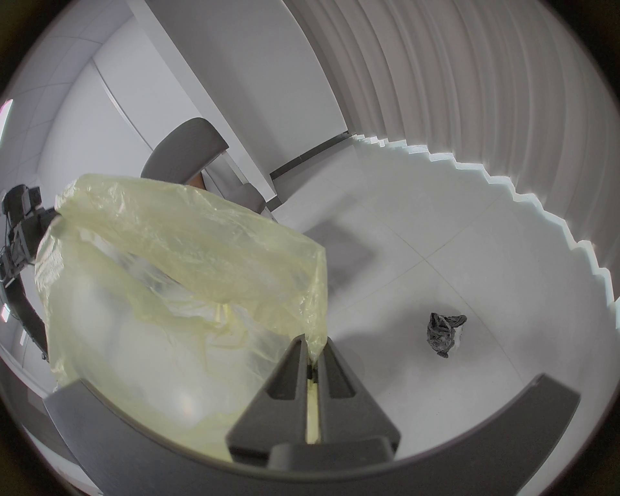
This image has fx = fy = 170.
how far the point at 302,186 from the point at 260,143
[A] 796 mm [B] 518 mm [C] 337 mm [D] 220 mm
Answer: [A]
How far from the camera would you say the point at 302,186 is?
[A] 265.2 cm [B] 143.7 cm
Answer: [B]
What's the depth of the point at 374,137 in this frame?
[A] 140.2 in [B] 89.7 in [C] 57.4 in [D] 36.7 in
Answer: [C]
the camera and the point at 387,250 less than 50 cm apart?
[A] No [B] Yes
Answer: [A]
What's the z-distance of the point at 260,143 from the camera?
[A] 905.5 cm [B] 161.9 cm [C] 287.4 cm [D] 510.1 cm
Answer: [B]
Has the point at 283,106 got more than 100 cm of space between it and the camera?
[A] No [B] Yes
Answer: [B]
